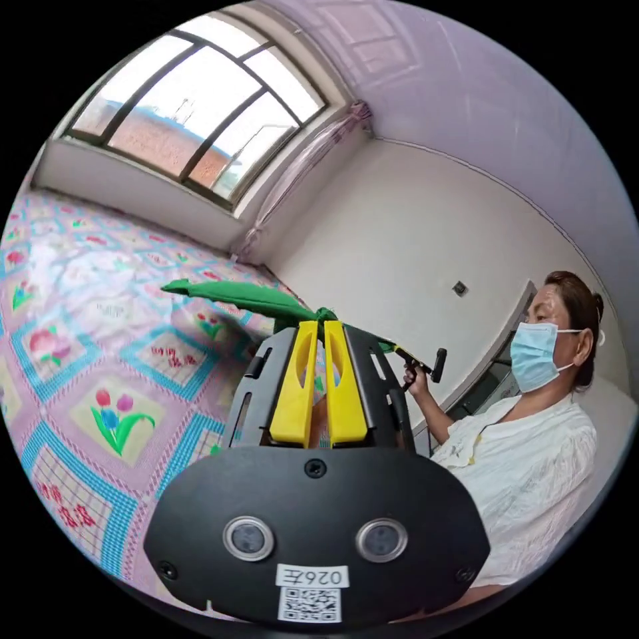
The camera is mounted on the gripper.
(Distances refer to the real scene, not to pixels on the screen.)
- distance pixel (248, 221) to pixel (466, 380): 3.47 metres
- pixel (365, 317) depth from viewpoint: 2.20 metres
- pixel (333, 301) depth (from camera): 2.41 metres
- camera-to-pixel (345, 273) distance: 2.35 metres
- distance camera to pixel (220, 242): 2.26 metres
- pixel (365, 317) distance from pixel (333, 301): 0.48 metres
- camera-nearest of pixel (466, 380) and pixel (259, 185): Pixel (466, 380)
